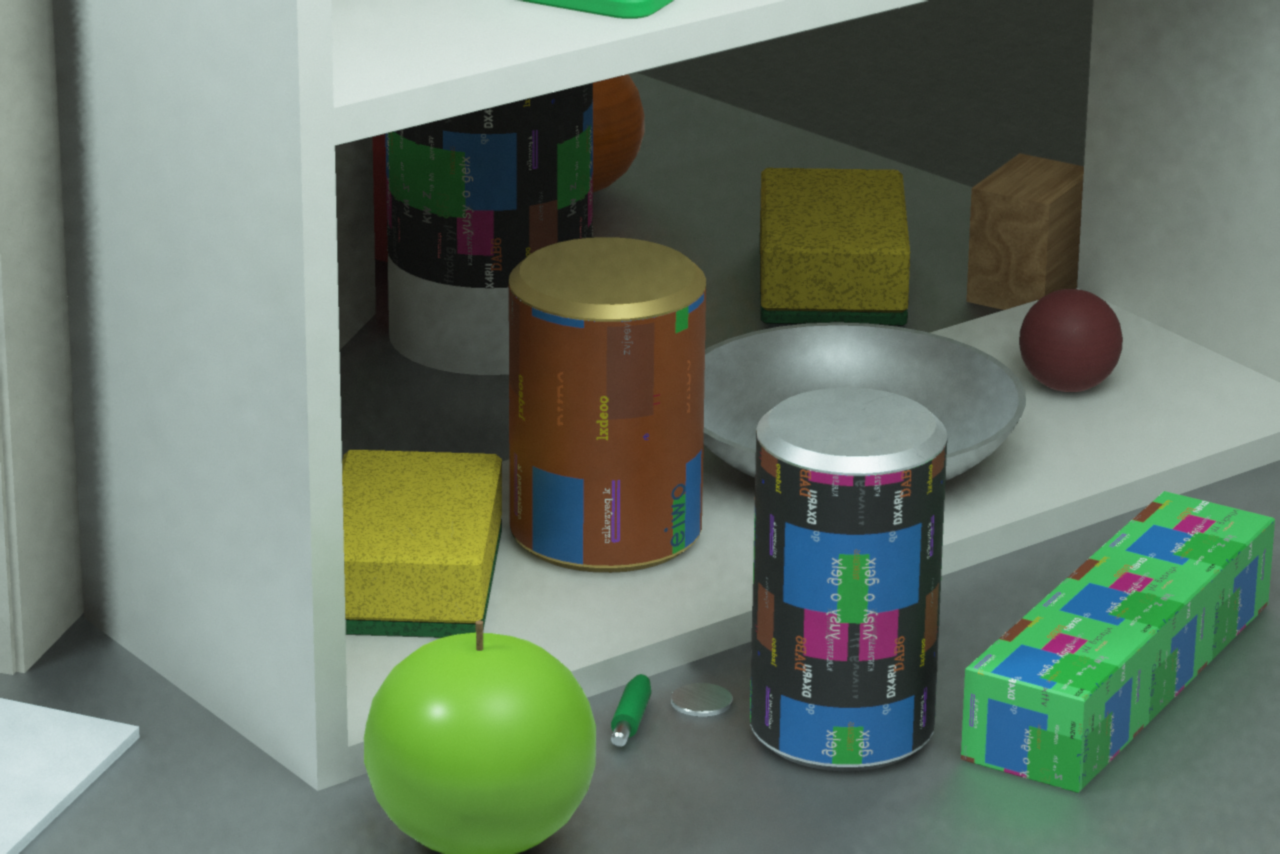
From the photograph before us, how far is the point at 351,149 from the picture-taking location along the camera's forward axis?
179.3cm

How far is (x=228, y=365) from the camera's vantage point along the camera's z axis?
144.1cm

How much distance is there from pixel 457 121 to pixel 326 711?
0.368 metres

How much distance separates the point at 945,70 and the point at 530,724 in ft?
11.247

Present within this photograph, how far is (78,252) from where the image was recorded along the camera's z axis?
4.961 ft

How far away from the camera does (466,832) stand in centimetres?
139.3

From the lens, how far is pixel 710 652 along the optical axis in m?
1.559

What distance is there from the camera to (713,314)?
1.852 m

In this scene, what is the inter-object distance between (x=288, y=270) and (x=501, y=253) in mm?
381

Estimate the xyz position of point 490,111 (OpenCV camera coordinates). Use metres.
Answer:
(-0.062, -0.130, 1.740)

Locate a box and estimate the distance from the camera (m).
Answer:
(1116, 641), 1.491 m

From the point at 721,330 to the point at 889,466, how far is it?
0.412 metres

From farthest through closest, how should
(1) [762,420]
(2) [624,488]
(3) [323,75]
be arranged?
(2) [624,488] > (1) [762,420] > (3) [323,75]

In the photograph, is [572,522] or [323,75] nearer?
[323,75]

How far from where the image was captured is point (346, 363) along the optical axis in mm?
1800

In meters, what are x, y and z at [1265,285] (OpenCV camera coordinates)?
(0.260, -0.059, 1.751)

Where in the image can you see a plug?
[630,709]

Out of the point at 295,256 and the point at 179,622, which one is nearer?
the point at 295,256

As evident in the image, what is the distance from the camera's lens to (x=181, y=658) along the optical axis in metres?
1.525
